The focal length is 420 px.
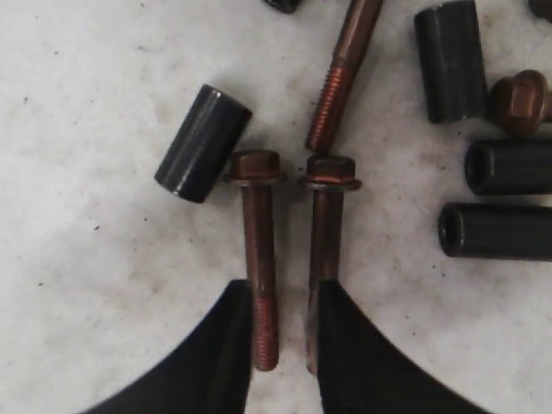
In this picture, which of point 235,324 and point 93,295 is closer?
point 235,324

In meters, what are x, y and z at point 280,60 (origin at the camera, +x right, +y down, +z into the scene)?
(0.001, -0.041, 0.138)

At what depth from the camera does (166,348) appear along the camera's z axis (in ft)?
0.49

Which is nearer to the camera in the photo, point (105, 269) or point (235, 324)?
point (235, 324)

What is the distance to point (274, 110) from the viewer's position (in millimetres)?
140

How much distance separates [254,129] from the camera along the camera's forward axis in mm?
141

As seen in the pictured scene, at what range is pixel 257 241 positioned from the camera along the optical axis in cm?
13.4

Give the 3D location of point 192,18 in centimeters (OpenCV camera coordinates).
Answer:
(-2.7, -5.4, 13.6)

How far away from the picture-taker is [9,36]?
0.14m

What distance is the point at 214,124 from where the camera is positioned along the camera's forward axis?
0.409ft

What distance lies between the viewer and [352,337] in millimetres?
84

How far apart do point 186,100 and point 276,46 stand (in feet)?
0.11

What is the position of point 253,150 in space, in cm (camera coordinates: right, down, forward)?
(-0.7, -1.2, 13.0)

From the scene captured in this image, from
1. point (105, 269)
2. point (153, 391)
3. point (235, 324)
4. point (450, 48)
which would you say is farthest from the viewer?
point (105, 269)

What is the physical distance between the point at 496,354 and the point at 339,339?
0.318 ft

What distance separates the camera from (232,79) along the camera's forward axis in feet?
0.46

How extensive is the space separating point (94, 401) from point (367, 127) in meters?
0.14

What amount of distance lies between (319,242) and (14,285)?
0.344 ft

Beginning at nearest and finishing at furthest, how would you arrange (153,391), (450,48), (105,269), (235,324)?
(153,391), (235,324), (450,48), (105,269)

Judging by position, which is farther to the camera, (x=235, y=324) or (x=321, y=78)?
(x=321, y=78)

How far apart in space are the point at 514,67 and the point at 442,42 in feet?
0.10

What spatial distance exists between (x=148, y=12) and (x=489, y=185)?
119 millimetres

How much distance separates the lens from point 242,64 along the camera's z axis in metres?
0.14
